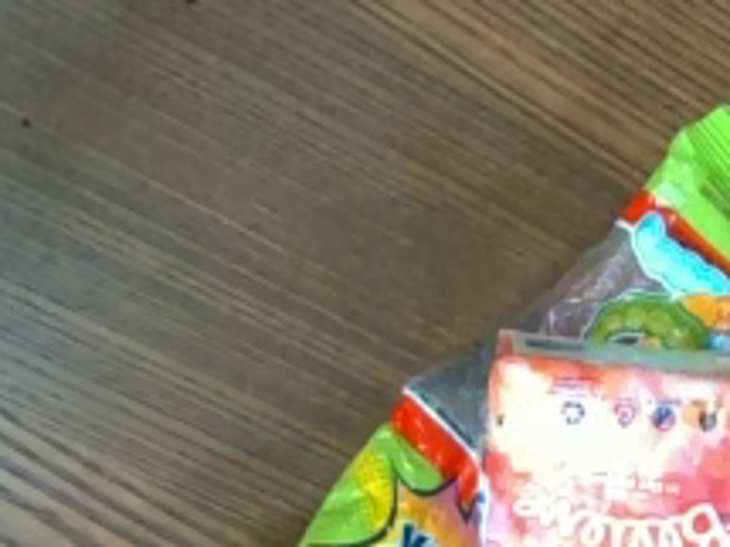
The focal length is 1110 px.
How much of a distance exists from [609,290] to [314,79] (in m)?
0.081

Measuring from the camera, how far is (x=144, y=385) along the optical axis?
0.261 metres

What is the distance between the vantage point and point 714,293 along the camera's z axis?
226mm

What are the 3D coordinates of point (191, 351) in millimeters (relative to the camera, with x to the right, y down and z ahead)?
(-39, 18, 260)

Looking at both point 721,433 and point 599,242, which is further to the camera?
point 599,242

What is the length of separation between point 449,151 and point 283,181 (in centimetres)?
3.9

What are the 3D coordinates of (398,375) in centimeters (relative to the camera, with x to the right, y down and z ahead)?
(0.9, 2.4, 26.0)

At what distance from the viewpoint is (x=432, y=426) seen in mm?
252

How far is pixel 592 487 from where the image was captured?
0.207m

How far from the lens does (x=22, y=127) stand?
0.253 meters

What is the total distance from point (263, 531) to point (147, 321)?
0.188ft

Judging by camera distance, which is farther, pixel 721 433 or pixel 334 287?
pixel 334 287

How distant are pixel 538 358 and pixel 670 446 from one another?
3.0cm

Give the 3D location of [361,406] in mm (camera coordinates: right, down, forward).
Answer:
(0, 31, 261)

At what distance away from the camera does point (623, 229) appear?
232mm

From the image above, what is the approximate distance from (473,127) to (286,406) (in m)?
0.078

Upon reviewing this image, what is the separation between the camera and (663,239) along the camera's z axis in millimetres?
228

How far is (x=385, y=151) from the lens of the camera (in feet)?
0.830

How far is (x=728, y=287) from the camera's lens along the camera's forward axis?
226 mm

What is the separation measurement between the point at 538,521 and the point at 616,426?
0.082 feet
